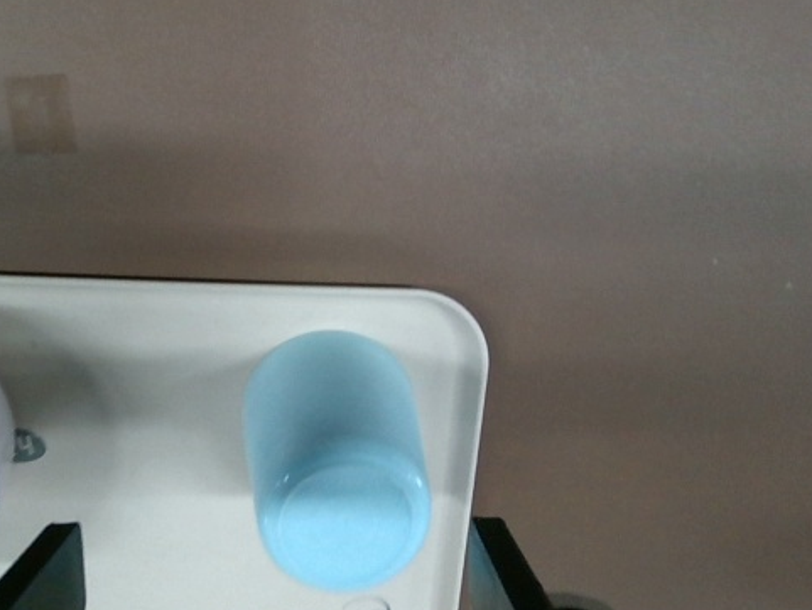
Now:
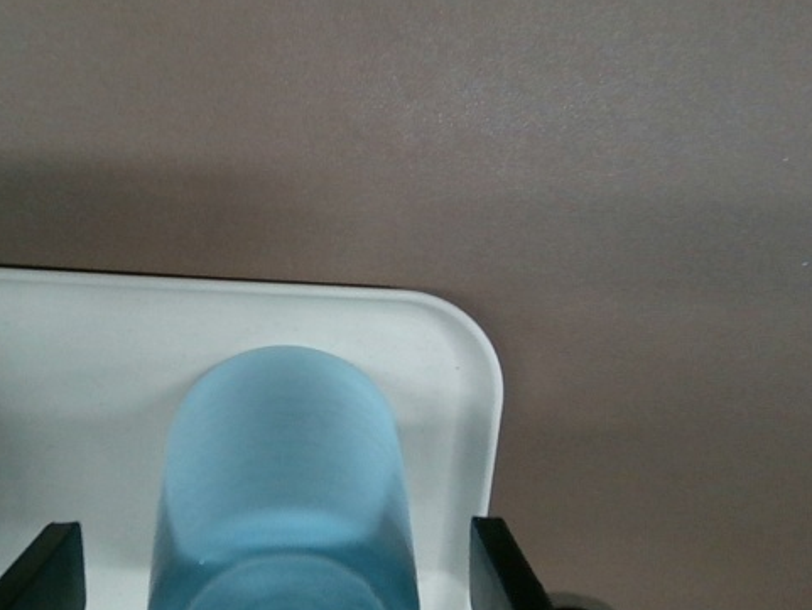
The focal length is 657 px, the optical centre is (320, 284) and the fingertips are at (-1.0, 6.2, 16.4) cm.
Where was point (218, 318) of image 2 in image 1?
[280, 311]
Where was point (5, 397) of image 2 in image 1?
[126, 372]
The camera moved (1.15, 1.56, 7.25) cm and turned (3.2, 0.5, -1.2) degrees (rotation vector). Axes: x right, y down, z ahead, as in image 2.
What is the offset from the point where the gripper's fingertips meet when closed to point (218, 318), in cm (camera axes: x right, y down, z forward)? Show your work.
Same point in image 1: (280, 311)
Lens distortion: small
With the camera's turn undone = (280, 311) rotated by (-3.2, -0.5, 1.2) degrees = (273, 347)
Parallax in x = 273 − 218 = 55 px
Pixels from centre = 273 − 320 = -47 px
Depth = (focal length × move right − pixels from centre × move ahead) / parallax = (657 × 1.15 − (-47) × 7.25) / 55 = (755.55 − (-340.75)) / 55 = 1096.3 / 55 = 19.9 cm
Right of the camera = (x − centre x) × depth / focal length = (218 − 320) × 19.9 / 657 = -3.1 cm
Down from the camera = (y − centre y) × depth / focal length = (318 − 284) × 19.9 / 657 = 1.0 cm
From the fingertips = (right, down, depth) − fingertips = (-3.1, 1.0, 19.9) − (-1.0, 6.2, 16.4) = (-2.1, -5.2, 3.5) cm
Is that point where the fingertips would close? no
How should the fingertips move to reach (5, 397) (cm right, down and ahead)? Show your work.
Same point in image 1: (126, 372)
Lens distortion: small
With the camera's turn undone = (126, 372) rotated by (-3.2, -0.5, 1.2) degrees = (116, 406)
Parallax in x = 116 − 5 = 111 px
Pixels from centre = 116 − 320 = -204 px
Depth = (focal length × move right − pixels from centre × move ahead) / parallax = (657 × 1.15 − (-204) × 7.25) / 111 = (755.55 − (-1479)) / 111 = 2234.55 / 111 = 20.1 cm
Right of the camera = (x − centre x) × depth / focal length = (5 − 320) × 20.1 / 657 = -9.6 cm
Down from the camera = (y − centre y) × depth / focal length = (397 − 284) × 20.1 / 657 = 3.5 cm
From the fingertips = (right, down, depth) − fingertips = (-9.6, 3.5, 20.1) − (-1.0, 6.2, 16.4) = (-8.6, -2.7, 3.7) cm
Is that point where the fingertips would close? no
